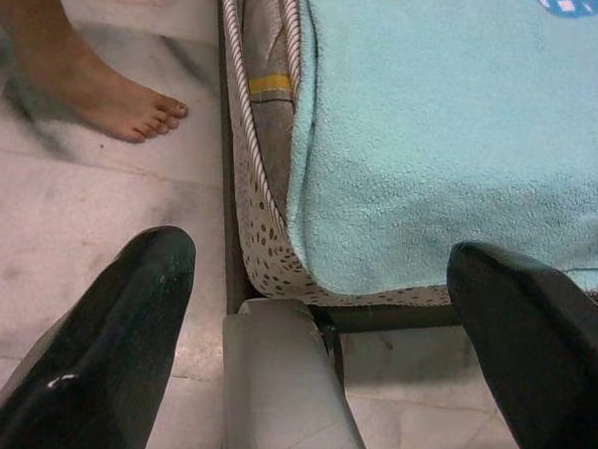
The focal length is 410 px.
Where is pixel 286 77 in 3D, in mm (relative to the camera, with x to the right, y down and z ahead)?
(-7, -86, 239)

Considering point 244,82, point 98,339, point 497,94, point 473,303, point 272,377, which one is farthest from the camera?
point 244,82

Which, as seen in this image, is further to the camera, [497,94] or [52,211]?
[52,211]

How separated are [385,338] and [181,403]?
12.09 inches

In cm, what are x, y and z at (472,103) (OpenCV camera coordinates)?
(10.2, -7.1, 23.8)

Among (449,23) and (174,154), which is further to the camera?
(174,154)

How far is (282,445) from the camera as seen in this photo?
173 mm

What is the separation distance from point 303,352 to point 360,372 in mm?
398

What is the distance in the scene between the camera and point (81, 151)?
654 millimetres

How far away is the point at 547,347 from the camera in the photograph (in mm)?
66

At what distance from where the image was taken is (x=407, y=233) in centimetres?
21.8

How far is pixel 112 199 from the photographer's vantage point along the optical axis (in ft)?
2.072

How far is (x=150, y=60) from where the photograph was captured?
29.58 inches

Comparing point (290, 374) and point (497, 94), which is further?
point (497, 94)

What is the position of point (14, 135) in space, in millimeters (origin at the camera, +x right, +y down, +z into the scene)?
(-456, -143, 647)

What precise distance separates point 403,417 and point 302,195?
49.4 cm

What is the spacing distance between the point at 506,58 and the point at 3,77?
0.772 m

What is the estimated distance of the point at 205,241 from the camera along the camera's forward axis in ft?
2.067

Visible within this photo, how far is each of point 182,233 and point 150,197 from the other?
587mm

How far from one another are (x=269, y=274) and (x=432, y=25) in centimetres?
20.2

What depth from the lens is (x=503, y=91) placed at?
0.812 ft

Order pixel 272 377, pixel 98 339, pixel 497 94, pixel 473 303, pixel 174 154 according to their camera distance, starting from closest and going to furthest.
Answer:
pixel 98 339 → pixel 473 303 → pixel 272 377 → pixel 497 94 → pixel 174 154

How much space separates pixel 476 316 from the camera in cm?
8.9
